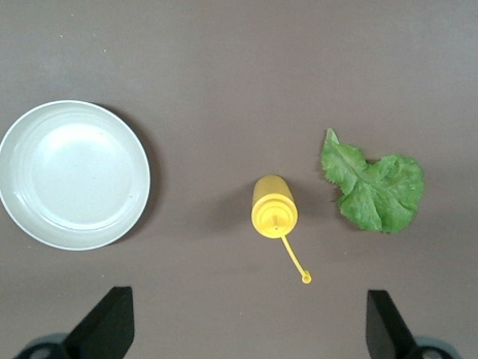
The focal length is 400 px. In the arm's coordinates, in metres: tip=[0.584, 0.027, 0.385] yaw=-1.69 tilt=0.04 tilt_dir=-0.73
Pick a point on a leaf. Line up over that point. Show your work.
Leaf: at (383, 192)
Where the gripper would land: (262, 174)
Offset right in the image ≈ 0.165 m
Offset up in the image ≈ -0.028 m
Image right, in the arm's axes = (cos(yaw), sin(yaw)) = (cos(-1.69), sin(-1.69)) = (-0.119, -0.993)
Image up, in the arm's axes = (-sin(yaw), cos(yaw)) = (0.993, -0.119)
Move = offset right * image right + offset up * image up = 0.165 * (-0.119, -0.993) + (-0.028) * (0.993, -0.119) = (-0.047, -0.161) m
Target = tip + move = (0.584, 0.027) + (-0.047, -0.161) = (0.537, -0.134) m
Length of the move = sqrt((-0.047)^2 + (-0.161)^2) = 0.168 m
Lined up to begin with (within 0.02 m)? 0.168 >= 0.02, so no
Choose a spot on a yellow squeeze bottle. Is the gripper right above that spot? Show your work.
Yellow squeeze bottle: at (273, 207)
Where the gripper would land: (262, 174)
Offset right in the image ≈ 0.012 m
Offset up in the image ≈ -0.015 m
Image right, in the arm's axes = (cos(yaw), sin(yaw)) = (cos(-1.69), sin(-1.69)) = (-0.119, -0.993)
Image up, in the arm's axes = (-sin(yaw), cos(yaw)) = (0.993, -0.119)
Move = offset right * image right + offset up * image up = 0.012 * (-0.119, -0.993) + (-0.015) * (0.993, -0.119) = (-0.016, -0.010) m
Target = tip + move = (0.584, 0.027) + (-0.016, -0.010) = (0.568, 0.017) m
Length of the move = sqrt((-0.016)^2 + (-0.010)^2) = 0.019 m
Lined up (within 0.02 m)? 0.019 < 0.02, so yes
